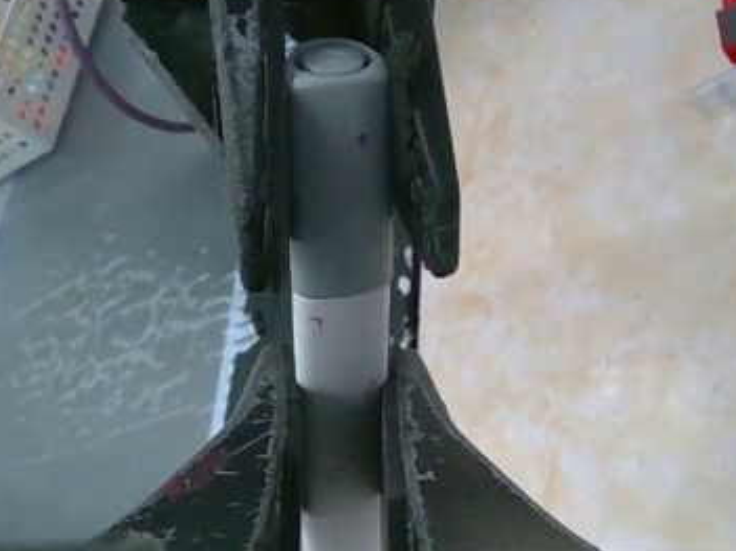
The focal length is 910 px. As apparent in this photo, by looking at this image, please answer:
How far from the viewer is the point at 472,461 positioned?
9.6cm

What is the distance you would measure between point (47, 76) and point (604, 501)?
66.8 cm

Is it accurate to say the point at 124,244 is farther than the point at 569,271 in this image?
Yes

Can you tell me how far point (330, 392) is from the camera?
0.119m

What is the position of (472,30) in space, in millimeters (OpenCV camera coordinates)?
(59, -138, 504)

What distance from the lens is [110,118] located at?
75.6 centimetres

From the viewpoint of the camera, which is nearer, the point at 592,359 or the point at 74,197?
the point at 592,359

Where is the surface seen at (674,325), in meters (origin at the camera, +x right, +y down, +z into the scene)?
(0.116, 0.019, 0.341)

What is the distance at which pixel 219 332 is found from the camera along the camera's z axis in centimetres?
51.9

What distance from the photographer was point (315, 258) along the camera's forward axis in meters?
0.105

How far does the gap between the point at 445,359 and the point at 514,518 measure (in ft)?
1.072

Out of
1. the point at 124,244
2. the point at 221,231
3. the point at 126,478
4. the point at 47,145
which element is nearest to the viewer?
the point at 126,478

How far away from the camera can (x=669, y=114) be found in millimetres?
387

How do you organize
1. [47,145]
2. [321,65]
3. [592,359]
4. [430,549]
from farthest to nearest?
[47,145] → [592,359] → [321,65] → [430,549]

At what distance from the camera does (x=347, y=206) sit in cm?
10.2

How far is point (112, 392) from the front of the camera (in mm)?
562

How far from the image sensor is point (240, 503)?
0.085 metres

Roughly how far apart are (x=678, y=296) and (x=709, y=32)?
128 mm

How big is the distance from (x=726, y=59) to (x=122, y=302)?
1.319 feet

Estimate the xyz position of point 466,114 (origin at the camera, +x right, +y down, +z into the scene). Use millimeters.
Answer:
(52, -85, 476)

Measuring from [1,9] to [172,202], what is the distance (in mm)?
506

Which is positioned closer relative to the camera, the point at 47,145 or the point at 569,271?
the point at 569,271

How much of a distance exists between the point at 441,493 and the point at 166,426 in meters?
0.442
